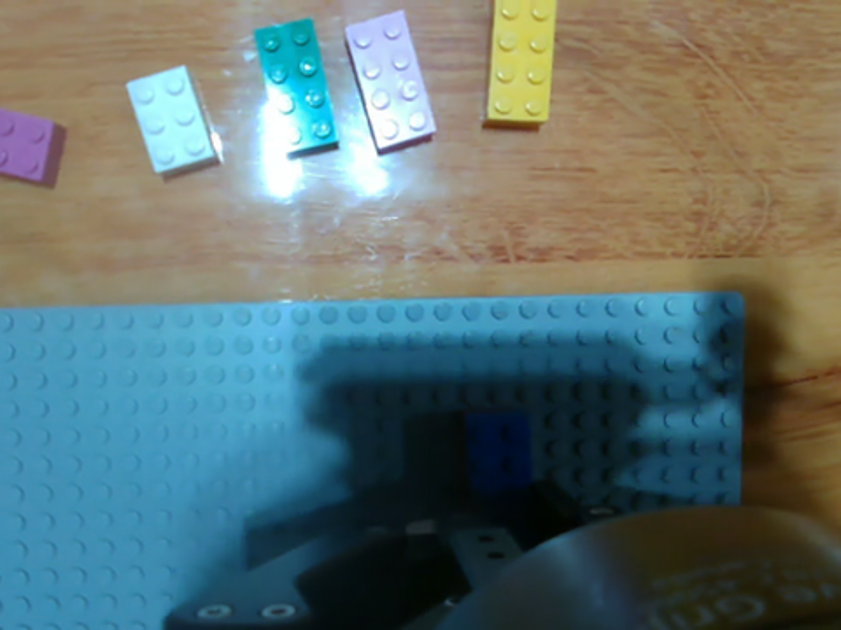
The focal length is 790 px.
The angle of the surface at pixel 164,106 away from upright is 85 deg.
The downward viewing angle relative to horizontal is 83 deg.
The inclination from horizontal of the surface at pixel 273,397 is 1 deg.
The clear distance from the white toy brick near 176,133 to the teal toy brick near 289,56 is 17 millimeters.
